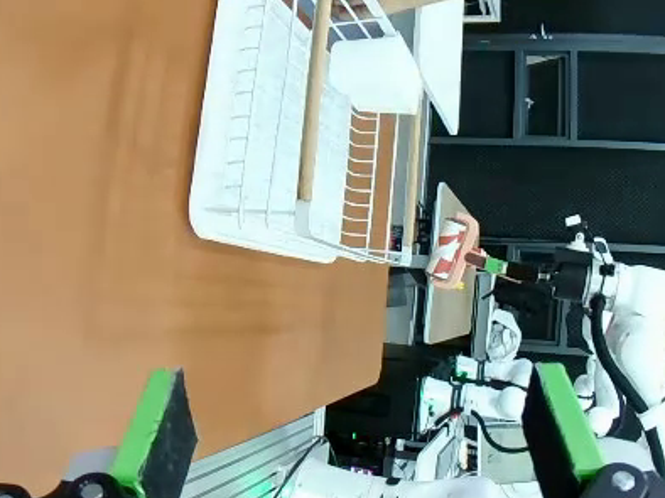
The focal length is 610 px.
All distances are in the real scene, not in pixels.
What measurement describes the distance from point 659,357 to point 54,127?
946 mm

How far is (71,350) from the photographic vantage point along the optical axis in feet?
1.474

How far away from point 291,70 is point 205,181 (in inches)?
9.97

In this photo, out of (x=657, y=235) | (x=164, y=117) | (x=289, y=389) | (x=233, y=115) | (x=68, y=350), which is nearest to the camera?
(x=68, y=350)

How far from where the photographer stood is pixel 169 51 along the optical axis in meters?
0.546

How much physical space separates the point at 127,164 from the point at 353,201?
60.9 centimetres

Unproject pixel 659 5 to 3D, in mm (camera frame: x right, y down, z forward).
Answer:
(1849, -1358, 2928)

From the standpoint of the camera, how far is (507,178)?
3124mm

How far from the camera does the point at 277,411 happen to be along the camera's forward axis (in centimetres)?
82.8

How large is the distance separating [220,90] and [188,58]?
0.066 metres

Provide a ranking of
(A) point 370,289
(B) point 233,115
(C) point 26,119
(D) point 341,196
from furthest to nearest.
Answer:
(A) point 370,289
(D) point 341,196
(B) point 233,115
(C) point 26,119

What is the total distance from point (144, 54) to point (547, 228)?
281.7 centimetres

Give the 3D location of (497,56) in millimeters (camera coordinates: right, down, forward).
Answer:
(914, -1065, 3201)

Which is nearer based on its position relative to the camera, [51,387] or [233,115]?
[51,387]

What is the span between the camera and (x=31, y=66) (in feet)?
1.270

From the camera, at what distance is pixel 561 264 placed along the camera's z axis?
99.1 cm

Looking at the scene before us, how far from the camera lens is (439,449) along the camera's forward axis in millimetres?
1895

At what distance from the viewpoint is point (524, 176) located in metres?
3.093

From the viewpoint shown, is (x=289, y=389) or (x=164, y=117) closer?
(x=164, y=117)

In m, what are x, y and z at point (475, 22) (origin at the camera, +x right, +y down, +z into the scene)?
(0.810, -1.282, 3.252)

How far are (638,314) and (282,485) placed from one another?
2.199ft

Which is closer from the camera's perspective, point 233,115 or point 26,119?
point 26,119

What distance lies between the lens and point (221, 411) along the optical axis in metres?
0.682
